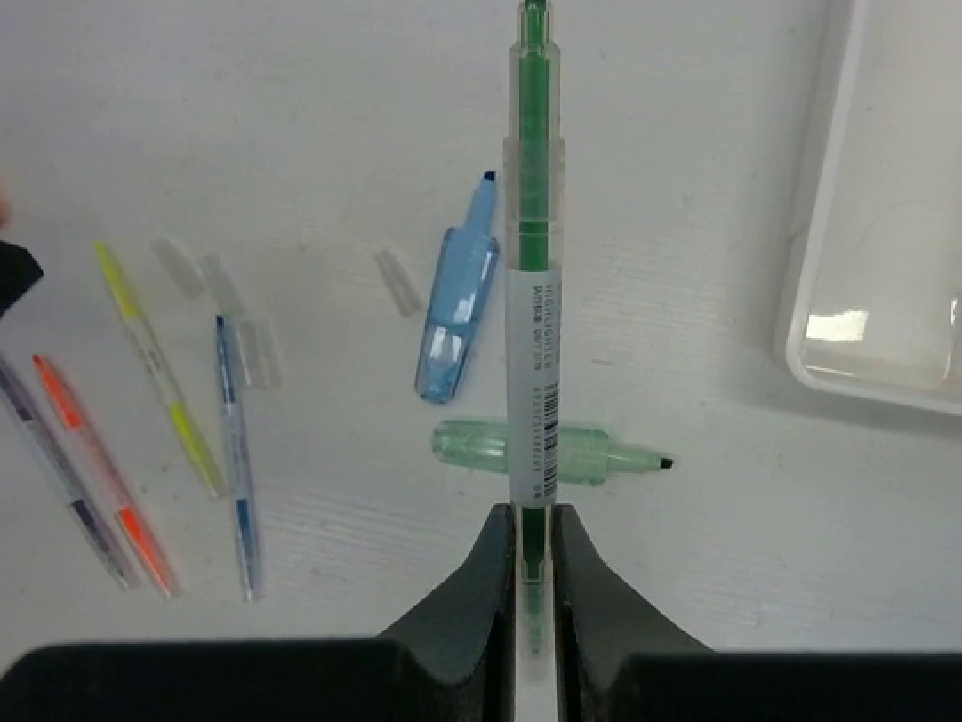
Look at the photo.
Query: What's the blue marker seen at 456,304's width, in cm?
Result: My estimate is 2.7 cm.
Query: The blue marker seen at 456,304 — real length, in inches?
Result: Estimated 4.4 in.
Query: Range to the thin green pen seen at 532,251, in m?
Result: 0.118 m.
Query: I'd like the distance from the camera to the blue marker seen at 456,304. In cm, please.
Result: 32.9 cm from the camera.
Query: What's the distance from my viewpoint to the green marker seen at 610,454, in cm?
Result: 33.1 cm from the camera.
